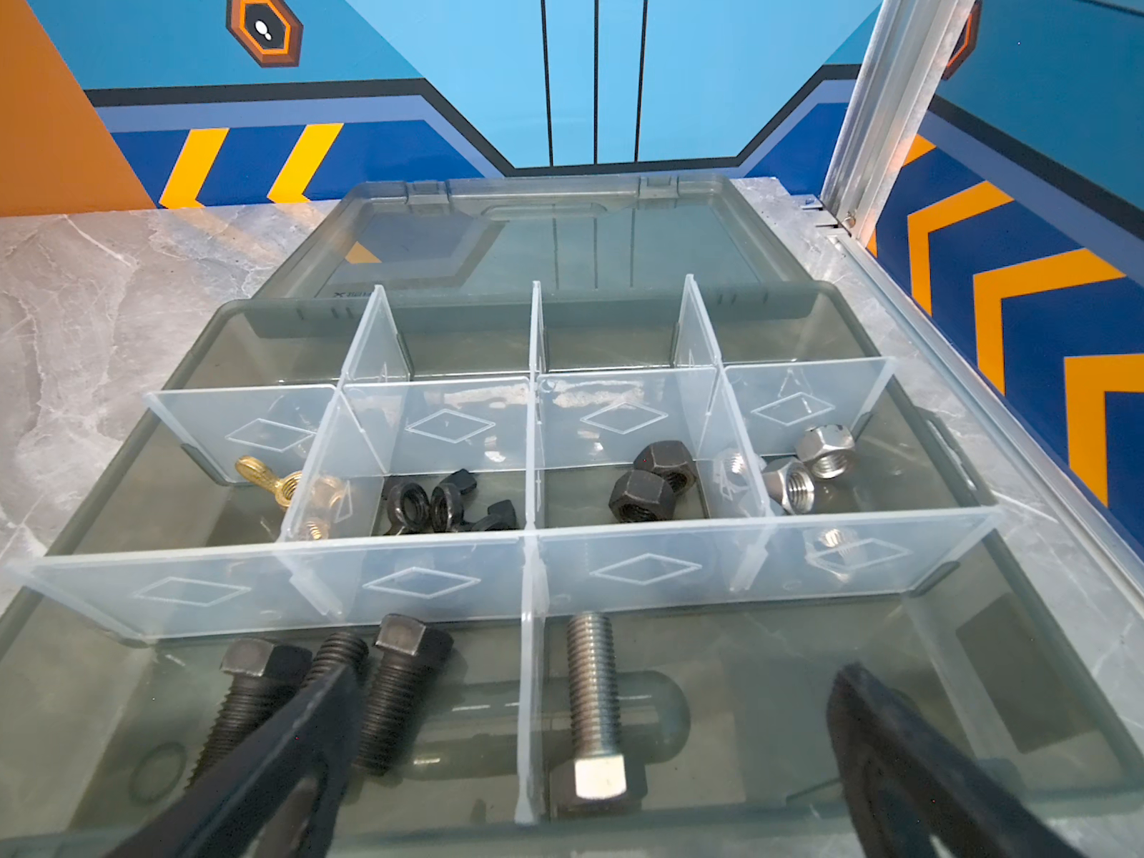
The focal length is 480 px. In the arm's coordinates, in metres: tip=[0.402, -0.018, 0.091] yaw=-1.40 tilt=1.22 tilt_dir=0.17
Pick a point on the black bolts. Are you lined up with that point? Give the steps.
Black bolts: at (399, 692)
Where the gripper would land, going straight down: (597, 756)
Offset right in the image ≈ -0.063 m
Offset up in the image ≈ 0.017 m
Image right, in the arm's axes = (cos(yaw), sin(yaw)) = (cos(-1.40), sin(-1.40)) = (0.170, -0.985)
Image up, in the arm's axes = (-sin(yaw), cos(yaw)) = (0.985, 0.170)
Move = offset right · image right + offset up · image up = -0.063 · (0.170, -0.985) + 0.017 · (0.985, 0.170) = (0.006, 0.065) m
Target = tip + move = (0.402, -0.018) + (0.006, 0.065) = (0.408, 0.047) m
Length of the move = √(0.006² + 0.065²) = 0.065 m
Lined up (within 0.02 m)? 0.065 ≥ 0.02, so no
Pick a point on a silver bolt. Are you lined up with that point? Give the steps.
Silver bolt: at (592, 700)
Where the gripper would land, going straight down: (597, 756)
Offset right in the image ≈ -0.002 m
Offset up in the image ≈ 0.016 m
Image right, in the arm's axes = (cos(yaw), sin(yaw)) = (cos(-1.40), sin(-1.40)) = (0.170, -0.985)
Image up, in the arm's axes = (-sin(yaw), cos(yaw)) = (0.985, 0.170)
Move = offset right · image right + offset up · image up = -0.002 · (0.170, -0.985) + 0.016 · (0.985, 0.170) = (0.015, 0.005) m
Target = tip + move = (0.402, -0.018) + (0.015, 0.005) = (0.417, -0.013) m
Length of the move = √(0.015² + 0.005²) = 0.016 m
Lined up (within 0.02 m)? 0.016 < 0.02, so yes
